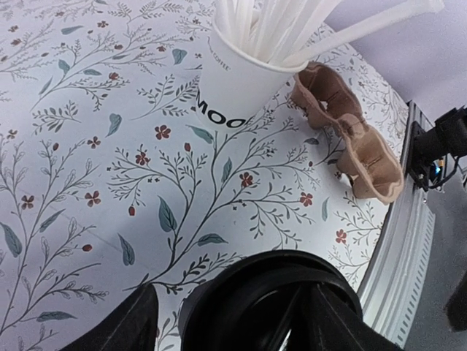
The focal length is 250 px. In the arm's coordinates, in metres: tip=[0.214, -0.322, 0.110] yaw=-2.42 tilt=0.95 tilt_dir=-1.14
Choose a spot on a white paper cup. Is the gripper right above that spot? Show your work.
White paper cup: pixel (237, 83)
Where the gripper would land: (232, 298)
Gap right in the picture ≈ 0.017 m
Gap up in the picture ≈ 0.151 m
Picture right, in the arm's axes = (cos(yaw), sin(yaw)) = (cos(-2.42), sin(-2.42)) = (-0.751, -0.661)
Picture up, in the arm's axes = (-sin(yaw), cos(yaw)) = (0.661, -0.751)
Move = gap right × picture right + gap up × picture up = 0.017 × (-0.751, -0.661) + 0.151 × (0.661, -0.751) = (0.087, -0.125) m
Goal = tip + move = (0.214, -0.322) + (0.087, -0.125) = (0.301, -0.447) m
Length of the move = √(0.087² + (-0.125)²) = 0.152 m
Lined up (within 0.02 m)? 0.152 ≥ 0.02, so no
